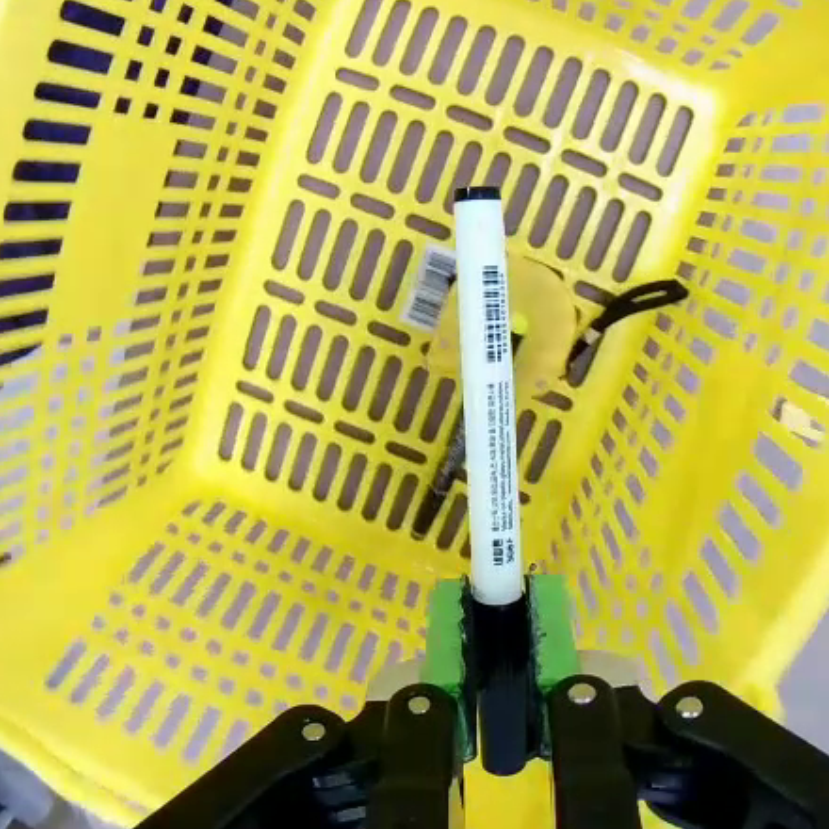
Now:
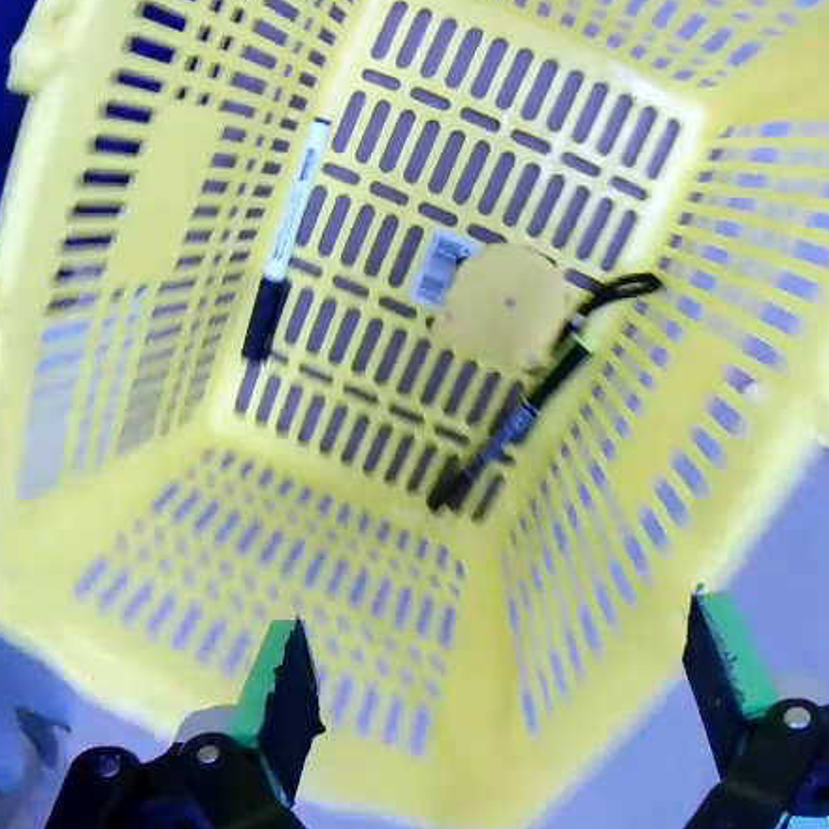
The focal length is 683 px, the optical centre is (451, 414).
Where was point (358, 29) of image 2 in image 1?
[330, 24]
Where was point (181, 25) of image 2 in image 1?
[118, 28]
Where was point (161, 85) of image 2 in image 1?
[98, 99]
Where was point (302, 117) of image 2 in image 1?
[271, 126]
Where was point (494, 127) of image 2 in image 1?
[485, 125]
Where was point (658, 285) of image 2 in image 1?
[680, 295]
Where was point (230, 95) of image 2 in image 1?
[183, 105]
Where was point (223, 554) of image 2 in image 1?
[210, 628]
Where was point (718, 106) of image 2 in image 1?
[734, 90]
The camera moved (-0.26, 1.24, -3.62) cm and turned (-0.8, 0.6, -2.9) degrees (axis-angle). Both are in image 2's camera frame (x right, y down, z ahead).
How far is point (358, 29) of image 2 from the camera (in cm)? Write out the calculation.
Same point in image 1: (330, 24)
Lens distortion: too large to triangulate
Depth ≈ 30.6 cm
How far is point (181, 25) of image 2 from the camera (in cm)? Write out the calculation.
Same point in image 1: (118, 28)
Lens distortion: too large to triangulate
Depth ≈ 19.4 cm
